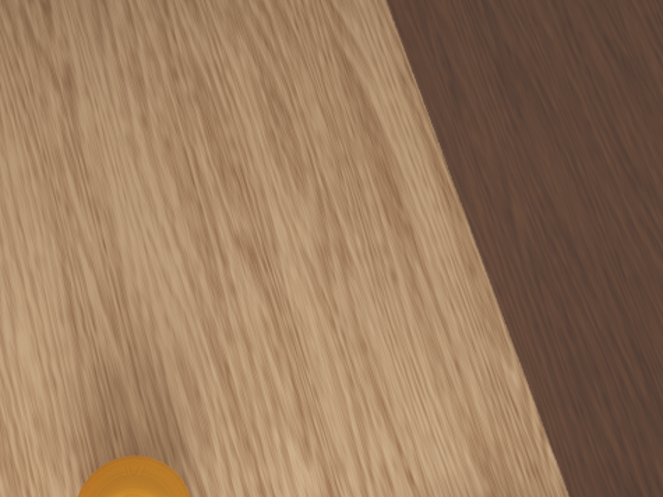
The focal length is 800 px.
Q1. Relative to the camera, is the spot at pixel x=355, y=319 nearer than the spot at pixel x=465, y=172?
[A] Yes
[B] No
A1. [A]

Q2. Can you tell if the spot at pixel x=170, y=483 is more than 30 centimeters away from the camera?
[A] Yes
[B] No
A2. [A]

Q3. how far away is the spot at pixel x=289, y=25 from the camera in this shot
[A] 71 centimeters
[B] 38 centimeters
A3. [A]

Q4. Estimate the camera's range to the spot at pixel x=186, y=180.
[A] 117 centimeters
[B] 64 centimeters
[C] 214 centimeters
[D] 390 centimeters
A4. [B]

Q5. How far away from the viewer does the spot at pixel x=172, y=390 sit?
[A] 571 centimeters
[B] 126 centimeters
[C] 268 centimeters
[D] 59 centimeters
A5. [D]

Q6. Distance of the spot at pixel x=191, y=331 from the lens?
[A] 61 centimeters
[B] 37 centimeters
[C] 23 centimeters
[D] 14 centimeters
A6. [A]

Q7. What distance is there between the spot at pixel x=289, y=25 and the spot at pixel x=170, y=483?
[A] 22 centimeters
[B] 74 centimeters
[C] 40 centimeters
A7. [C]

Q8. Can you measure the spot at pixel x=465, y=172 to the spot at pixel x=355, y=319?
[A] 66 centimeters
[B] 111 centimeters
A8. [B]

